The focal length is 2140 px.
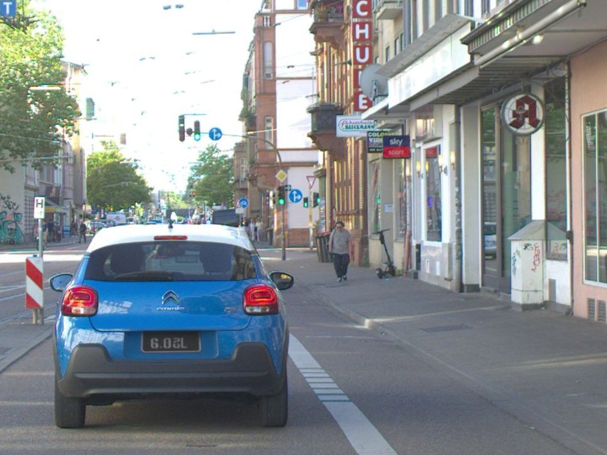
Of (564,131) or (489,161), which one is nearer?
(564,131)

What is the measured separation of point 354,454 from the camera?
14.0 meters

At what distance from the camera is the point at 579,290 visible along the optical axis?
30.7 m

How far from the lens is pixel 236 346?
48.0 ft

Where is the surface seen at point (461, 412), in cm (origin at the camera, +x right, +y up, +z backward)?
(126, -148, -1724)

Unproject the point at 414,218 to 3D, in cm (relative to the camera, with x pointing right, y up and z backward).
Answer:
(295, 24, -5683)

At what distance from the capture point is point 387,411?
17.2m

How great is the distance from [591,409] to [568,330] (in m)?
9.54

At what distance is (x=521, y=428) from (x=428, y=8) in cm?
3663

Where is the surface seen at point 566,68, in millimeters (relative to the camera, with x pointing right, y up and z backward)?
(3784, 2283, -30947)

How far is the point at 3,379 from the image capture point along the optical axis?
20489mm

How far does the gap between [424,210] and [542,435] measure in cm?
4016

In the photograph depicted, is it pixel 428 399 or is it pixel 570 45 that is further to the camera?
pixel 570 45

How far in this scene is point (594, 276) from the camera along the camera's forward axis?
96.0 feet

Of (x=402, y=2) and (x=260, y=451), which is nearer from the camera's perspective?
(x=260, y=451)

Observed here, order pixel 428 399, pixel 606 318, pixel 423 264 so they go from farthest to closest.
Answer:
pixel 423 264
pixel 606 318
pixel 428 399

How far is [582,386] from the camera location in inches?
764

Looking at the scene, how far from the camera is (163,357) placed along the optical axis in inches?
575

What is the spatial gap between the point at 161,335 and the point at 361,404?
387 cm

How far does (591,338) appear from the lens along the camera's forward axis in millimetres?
25159

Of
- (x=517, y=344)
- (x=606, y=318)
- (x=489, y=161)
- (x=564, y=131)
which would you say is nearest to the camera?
(x=517, y=344)

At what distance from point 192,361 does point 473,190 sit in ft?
98.2

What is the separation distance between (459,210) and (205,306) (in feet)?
101
